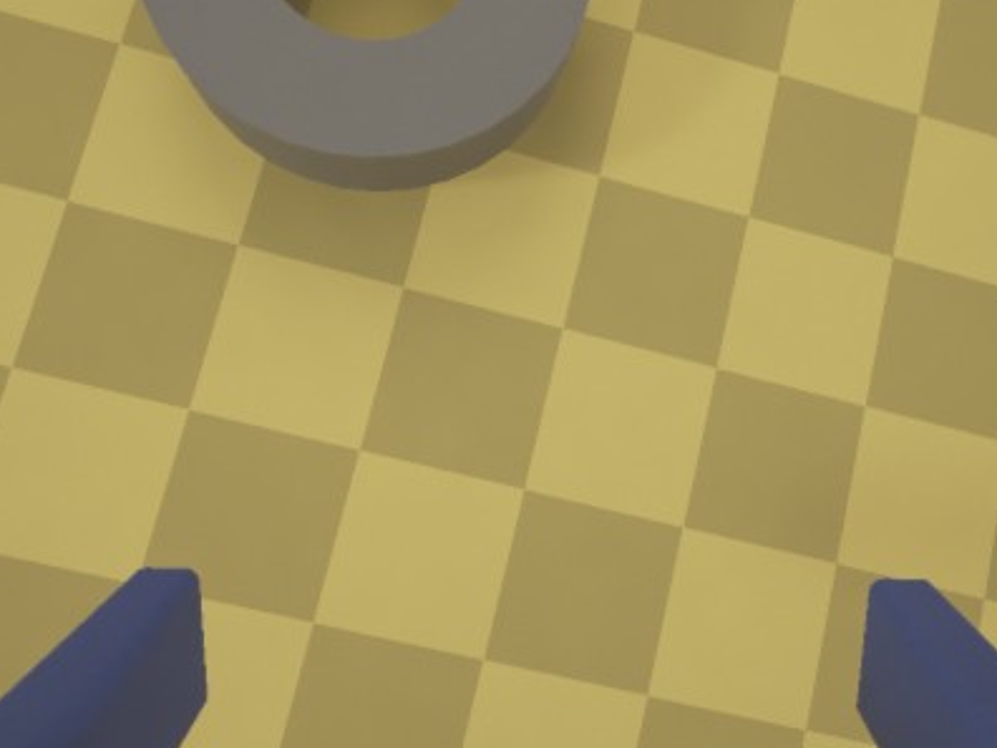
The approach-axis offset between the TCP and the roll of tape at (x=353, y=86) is 0.056 m.
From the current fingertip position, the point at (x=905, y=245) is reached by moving 0.064 m right, 0.026 m up and 0.079 m forward.
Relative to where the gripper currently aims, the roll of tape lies 0.026 m left and 0.052 m up.
